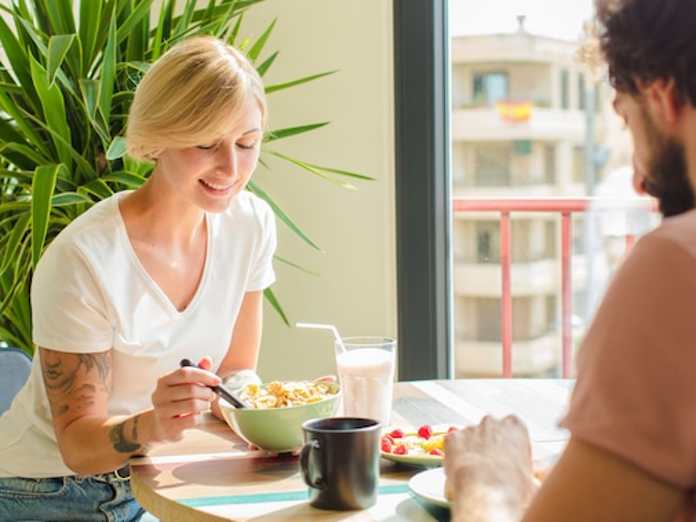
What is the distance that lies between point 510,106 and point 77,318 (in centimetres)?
219

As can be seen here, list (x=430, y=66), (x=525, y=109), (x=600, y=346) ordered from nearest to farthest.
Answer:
1. (x=600, y=346)
2. (x=430, y=66)
3. (x=525, y=109)

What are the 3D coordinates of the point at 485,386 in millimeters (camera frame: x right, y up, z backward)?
(245, -223, -1807)

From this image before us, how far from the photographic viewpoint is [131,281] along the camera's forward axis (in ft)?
5.51

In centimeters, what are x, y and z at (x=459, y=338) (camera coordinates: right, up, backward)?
(37, -26, -336)

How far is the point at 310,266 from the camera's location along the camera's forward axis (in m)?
2.92

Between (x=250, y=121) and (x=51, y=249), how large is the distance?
0.41 metres

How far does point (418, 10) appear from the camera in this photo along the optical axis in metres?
2.78

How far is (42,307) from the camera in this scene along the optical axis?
5.18 feet

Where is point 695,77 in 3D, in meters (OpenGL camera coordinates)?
(0.28, 0.15, -0.83)

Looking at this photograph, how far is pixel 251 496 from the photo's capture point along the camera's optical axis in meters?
1.24

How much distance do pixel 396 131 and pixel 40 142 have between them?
3.12ft

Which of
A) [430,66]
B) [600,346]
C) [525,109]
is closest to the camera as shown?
[600,346]

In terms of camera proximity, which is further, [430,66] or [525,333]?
[525,333]

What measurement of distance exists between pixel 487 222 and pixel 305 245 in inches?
36.2

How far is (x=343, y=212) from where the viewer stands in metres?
2.87

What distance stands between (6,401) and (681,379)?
154cm

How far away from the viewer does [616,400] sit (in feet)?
2.33

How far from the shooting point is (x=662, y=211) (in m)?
0.95

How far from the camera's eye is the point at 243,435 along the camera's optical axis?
140 cm

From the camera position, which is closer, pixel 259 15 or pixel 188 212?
pixel 188 212

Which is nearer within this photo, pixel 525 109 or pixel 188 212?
pixel 188 212

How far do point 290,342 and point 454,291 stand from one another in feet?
1.73
